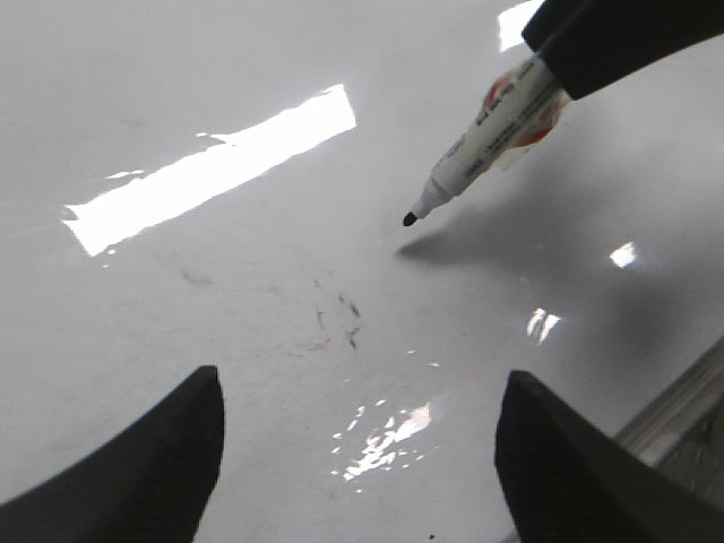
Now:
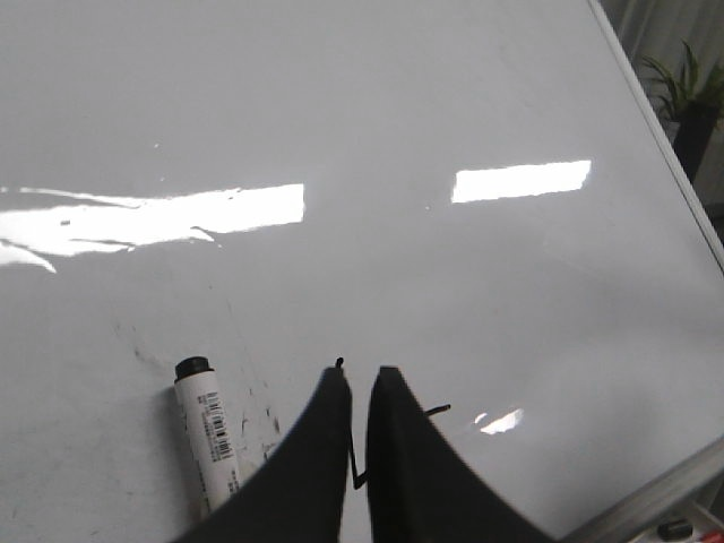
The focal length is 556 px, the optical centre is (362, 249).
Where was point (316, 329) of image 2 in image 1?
[367, 203]
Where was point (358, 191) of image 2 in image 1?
[370, 40]
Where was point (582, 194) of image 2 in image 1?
out of view
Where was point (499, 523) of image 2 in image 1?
on the gripper
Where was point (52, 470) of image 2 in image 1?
[142, 408]
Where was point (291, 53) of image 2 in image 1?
out of view
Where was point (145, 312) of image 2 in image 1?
[181, 235]
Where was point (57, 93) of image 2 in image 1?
[12, 35]
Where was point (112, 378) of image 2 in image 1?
[171, 307]
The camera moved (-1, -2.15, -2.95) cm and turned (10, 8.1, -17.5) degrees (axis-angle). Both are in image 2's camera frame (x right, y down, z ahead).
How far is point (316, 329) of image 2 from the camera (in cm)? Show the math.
Match in image 1: (367, 203)
Lens distortion: small
Without the rotation = (367, 203) rotated by (-10, -8.1, 17.5) degrees = (288, 291)
Shift in y = 291 - 329 = -38 px
Pixels from centre = 291 - 249 = 42 px
Depth = (focal length * move down - pixels from centre * move ahead) / shift = (556 * (-2.15) - 42 * (-2.95)) / (-38) = (-1195.4 - (-123.9)) / (-38) = -1071.5 / (-38) = 28.2 cm
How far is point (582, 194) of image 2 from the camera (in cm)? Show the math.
Match in image 1: out of view, so can't triangulate
Depth ~ 44.2 cm
